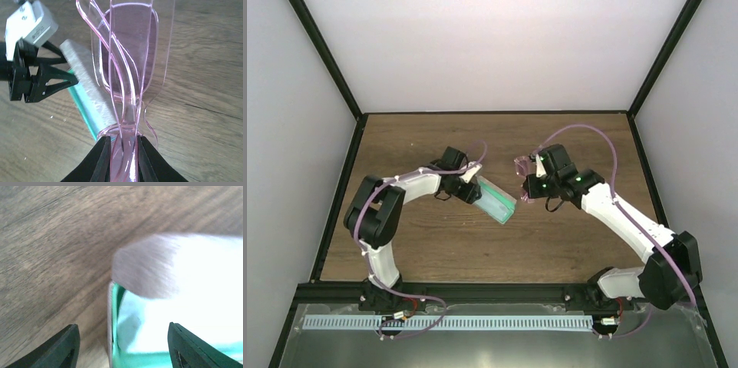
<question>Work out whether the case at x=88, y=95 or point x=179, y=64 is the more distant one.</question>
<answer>Point x=179, y=64.</answer>
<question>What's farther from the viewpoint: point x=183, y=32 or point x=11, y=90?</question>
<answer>Point x=183, y=32.</answer>
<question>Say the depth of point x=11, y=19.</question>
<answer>184 millimeters.</answer>
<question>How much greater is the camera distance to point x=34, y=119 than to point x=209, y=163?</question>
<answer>110 millimeters.</answer>
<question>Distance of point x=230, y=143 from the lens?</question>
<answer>208 millimeters.</answer>
